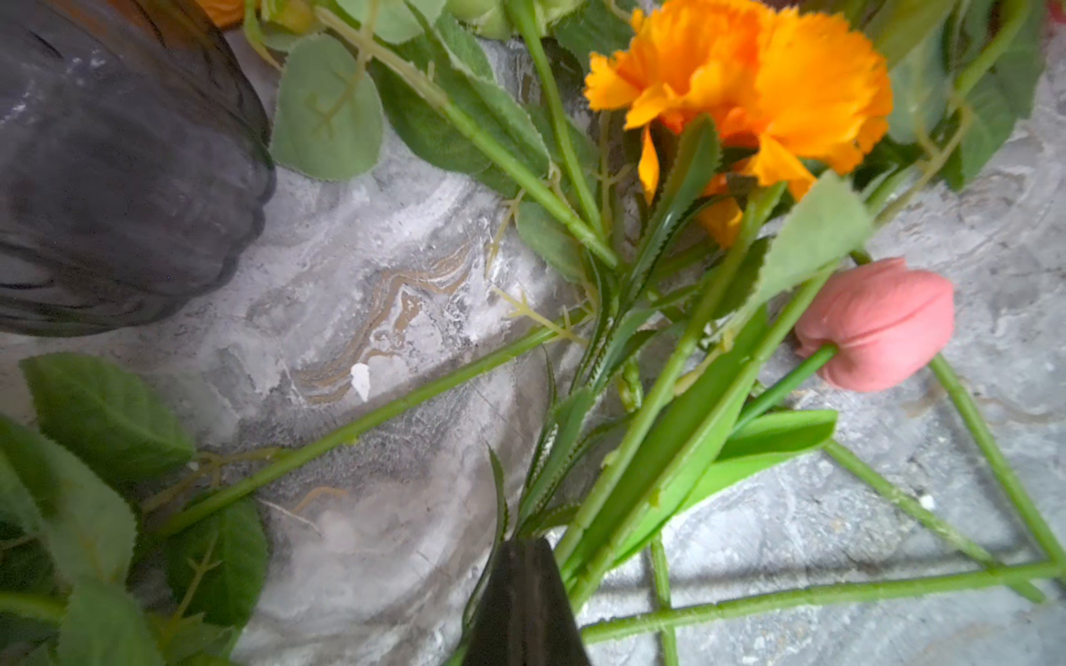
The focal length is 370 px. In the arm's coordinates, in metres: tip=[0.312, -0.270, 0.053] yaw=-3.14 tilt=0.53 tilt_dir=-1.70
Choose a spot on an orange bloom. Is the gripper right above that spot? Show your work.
Orange bloom: pixel (786, 77)
Where the gripper would land: (517, 511)
Offset right in the image ≈ 0.048 m
Offset up in the image ≈ 0.097 m
Image right, in the arm's axes = (cos(yaw), sin(yaw)) = (cos(-3.14), sin(-3.14)) = (-1.000, -0.002)
Image up, in the arm's axes = (-sin(yaw), cos(yaw)) = (0.002, -1.000)
Move = offset right × image right + offset up × image up = 0.048 × (-1.000, -0.002) + 0.097 × (0.002, -1.000) = (-0.048, -0.097) m
Target = tip + move = (0.312, -0.270) + (-0.048, -0.097) = (0.264, -0.367) m
Length of the move = √((-0.048)² + (-0.097)²) = 0.108 m
Lined up (within 0.02 m)? 0.108 ≥ 0.02, so no
